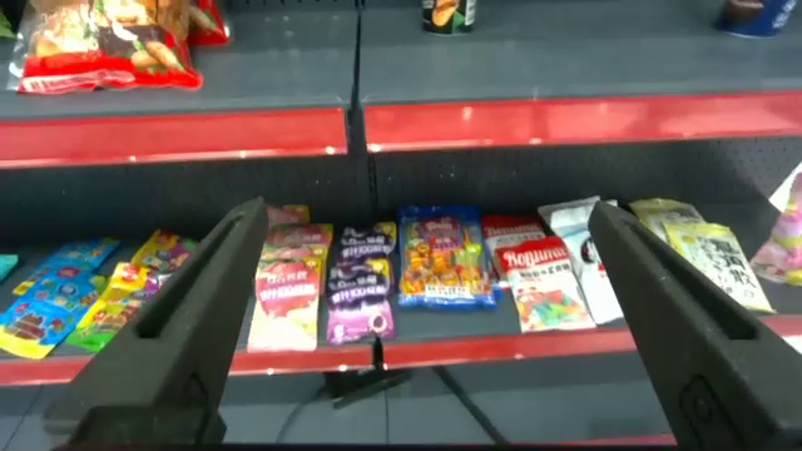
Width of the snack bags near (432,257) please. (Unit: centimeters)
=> 15.2
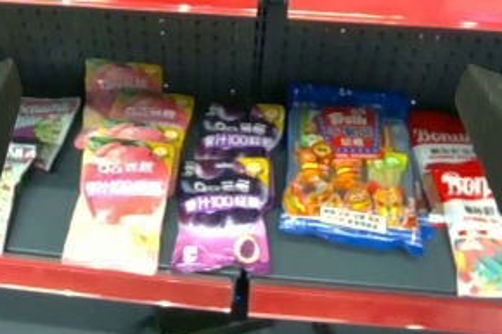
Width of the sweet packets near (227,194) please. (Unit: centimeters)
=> 11.3
